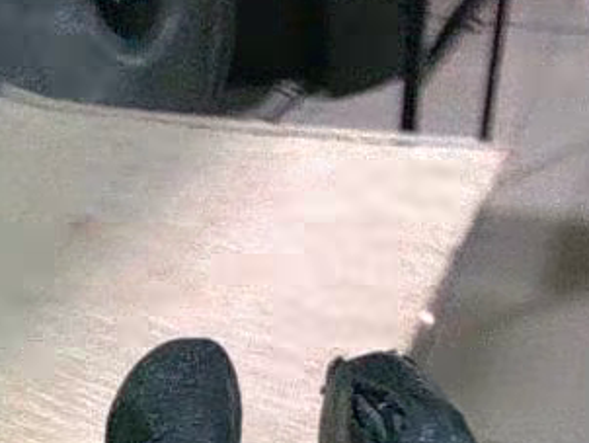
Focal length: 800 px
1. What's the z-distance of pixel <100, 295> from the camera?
33 cm from the camera.
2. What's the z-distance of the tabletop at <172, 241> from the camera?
36 cm from the camera.
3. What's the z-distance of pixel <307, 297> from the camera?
31 cm from the camera.
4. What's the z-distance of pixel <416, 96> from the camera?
101 cm from the camera.
